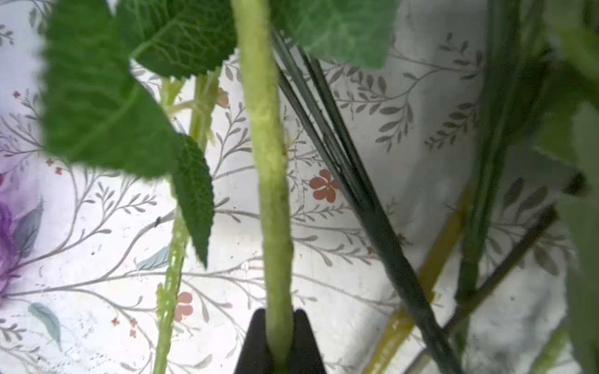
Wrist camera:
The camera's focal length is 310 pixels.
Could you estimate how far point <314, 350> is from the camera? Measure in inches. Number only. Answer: 3.2
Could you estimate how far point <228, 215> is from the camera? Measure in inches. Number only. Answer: 5.9
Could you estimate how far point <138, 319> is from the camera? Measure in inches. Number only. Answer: 6.3
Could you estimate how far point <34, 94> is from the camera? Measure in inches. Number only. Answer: 6.1
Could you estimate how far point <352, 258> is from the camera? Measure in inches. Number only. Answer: 5.8
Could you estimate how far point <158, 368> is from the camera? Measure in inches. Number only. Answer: 6.2
